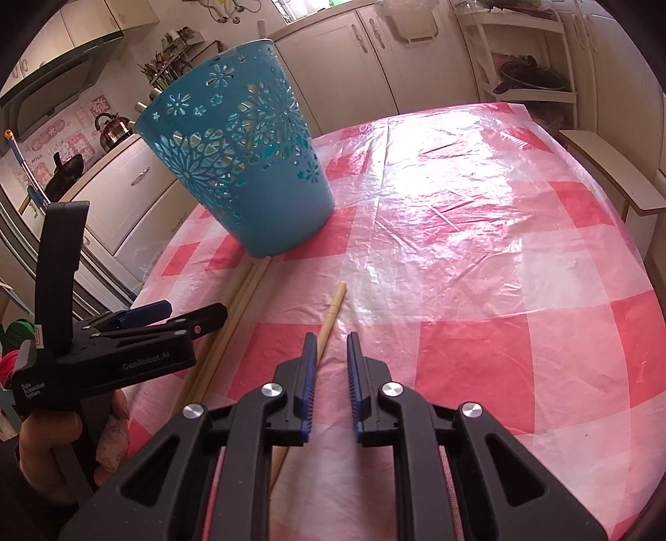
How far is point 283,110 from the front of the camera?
0.146 metres

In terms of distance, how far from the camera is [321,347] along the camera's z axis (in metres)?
0.137

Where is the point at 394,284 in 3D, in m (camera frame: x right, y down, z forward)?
(0.035, 0.003, 0.146)

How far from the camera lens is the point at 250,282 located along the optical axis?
206mm

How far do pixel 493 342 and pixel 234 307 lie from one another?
179 millimetres

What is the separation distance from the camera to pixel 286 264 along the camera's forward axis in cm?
20.2

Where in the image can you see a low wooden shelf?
(612, 175)

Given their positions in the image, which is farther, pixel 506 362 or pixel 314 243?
pixel 314 243

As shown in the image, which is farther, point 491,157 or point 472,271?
point 491,157

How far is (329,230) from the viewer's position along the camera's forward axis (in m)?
0.207

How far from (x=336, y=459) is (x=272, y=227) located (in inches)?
6.44

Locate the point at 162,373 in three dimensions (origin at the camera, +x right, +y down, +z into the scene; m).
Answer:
(-0.089, 0.050, 0.105)

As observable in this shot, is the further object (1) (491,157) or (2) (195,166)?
(1) (491,157)

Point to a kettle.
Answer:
(110,127)

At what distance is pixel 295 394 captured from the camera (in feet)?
0.248

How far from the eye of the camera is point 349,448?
0.312 feet

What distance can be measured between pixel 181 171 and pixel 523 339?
229mm

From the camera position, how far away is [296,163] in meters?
0.173

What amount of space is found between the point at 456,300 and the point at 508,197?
0.322 ft
